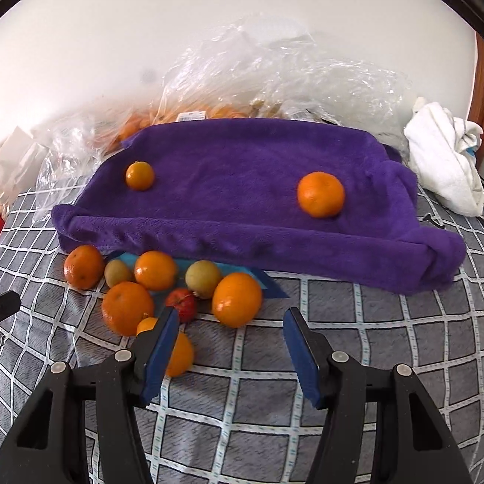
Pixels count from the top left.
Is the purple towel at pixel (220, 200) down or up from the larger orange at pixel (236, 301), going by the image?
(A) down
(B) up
B

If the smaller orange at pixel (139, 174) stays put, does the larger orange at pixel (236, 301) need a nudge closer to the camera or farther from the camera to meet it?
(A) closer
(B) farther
B

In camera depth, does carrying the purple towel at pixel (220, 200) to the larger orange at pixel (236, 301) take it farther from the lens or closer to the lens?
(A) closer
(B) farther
A

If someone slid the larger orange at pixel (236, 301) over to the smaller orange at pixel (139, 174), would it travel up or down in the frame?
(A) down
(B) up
B

